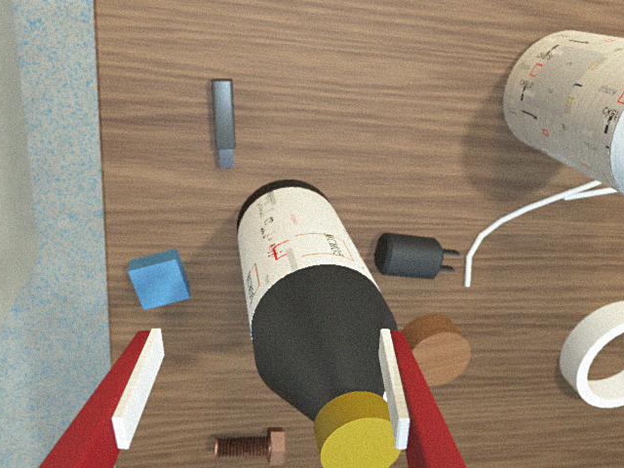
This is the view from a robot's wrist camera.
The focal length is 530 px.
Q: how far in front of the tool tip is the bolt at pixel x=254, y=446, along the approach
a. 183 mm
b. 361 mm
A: a
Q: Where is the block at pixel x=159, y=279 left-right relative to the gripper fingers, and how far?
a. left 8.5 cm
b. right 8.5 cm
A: a
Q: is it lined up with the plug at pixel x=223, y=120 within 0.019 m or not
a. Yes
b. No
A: b
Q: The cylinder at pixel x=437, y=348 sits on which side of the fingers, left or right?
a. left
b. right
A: b
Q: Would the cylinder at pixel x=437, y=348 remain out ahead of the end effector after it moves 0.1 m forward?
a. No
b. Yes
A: b
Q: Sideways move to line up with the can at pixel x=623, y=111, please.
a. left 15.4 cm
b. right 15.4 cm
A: b
